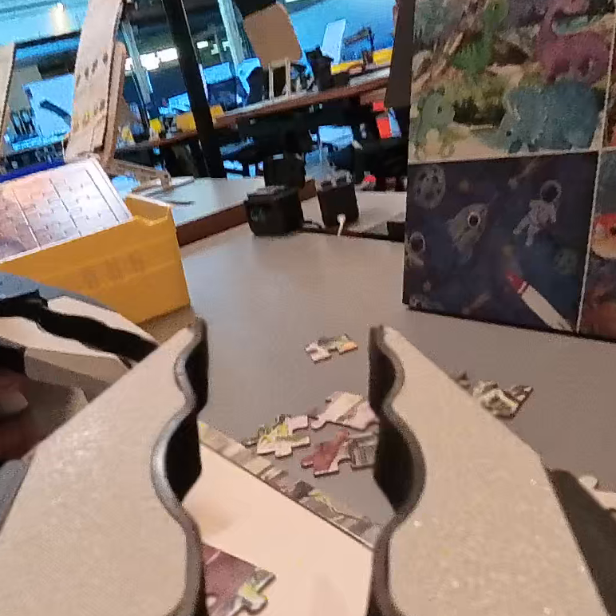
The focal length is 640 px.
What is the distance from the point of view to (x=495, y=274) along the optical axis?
17.99 inches

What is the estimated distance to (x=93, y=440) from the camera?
0.309 feet

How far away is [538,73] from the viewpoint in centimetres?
42.6

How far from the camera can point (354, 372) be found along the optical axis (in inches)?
17.22

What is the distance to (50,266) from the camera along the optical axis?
59.3cm

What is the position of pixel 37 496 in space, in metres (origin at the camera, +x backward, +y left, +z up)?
(-0.083, 0.037, -0.026)

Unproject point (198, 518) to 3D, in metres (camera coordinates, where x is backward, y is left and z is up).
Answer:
(-0.317, 0.056, -0.110)

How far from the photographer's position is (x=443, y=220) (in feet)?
1.60

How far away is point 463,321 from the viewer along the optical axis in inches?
18.85

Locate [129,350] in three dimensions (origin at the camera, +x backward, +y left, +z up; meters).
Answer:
(-0.344, 0.097, -0.026)

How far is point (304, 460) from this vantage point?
34.6 cm

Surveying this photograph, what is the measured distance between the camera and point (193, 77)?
1851 millimetres
